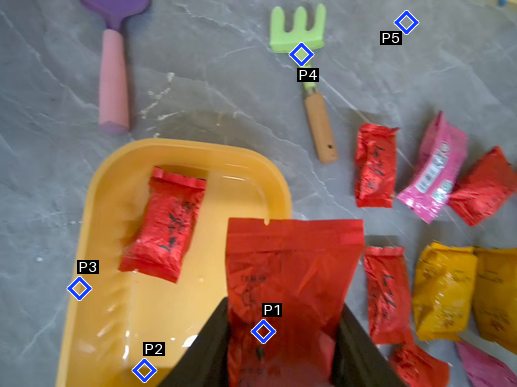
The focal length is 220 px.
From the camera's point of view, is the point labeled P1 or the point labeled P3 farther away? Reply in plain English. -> The point labeled P3 is deeper.
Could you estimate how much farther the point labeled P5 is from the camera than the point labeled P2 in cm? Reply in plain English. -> The point labeled P5 sits 7.1 cm further back.
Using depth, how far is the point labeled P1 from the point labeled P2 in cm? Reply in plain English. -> About 23.1 cm.
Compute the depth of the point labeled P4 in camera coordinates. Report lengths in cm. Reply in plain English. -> It's roughly 27.4 cm from the lens.
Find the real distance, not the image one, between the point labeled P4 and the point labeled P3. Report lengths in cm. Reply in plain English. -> Approximately 31.9 cm.
